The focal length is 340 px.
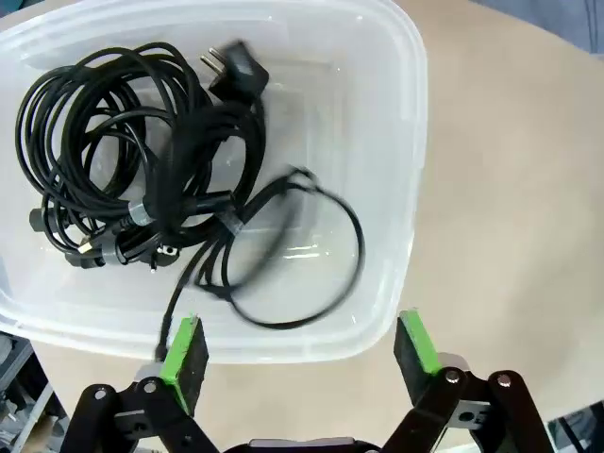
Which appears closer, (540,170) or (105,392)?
(105,392)

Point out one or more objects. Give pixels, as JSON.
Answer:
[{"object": "clear plastic bin", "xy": [392, 113]}]

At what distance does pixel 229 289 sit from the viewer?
0.306 m

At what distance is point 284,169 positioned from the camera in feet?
0.896

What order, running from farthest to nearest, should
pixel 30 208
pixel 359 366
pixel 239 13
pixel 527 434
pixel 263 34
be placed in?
pixel 359 366 → pixel 30 208 → pixel 263 34 → pixel 239 13 → pixel 527 434

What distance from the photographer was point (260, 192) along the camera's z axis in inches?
10.36

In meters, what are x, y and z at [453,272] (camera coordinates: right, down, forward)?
(0.154, 0.040, 0.321)

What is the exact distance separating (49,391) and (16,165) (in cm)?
179.0

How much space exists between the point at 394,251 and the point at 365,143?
7.6 cm

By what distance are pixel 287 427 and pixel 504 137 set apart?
0.423m

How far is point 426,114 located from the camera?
0.152 m

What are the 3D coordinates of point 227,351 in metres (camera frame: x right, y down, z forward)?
(-0.046, 0.075, 0.203)

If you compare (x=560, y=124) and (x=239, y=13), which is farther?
(x=560, y=124)

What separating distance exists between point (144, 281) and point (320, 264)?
0.168 m

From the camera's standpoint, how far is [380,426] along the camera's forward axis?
0.411 m

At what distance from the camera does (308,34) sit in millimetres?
182

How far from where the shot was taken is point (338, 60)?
0.693 feet

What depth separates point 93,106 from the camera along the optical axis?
202 millimetres
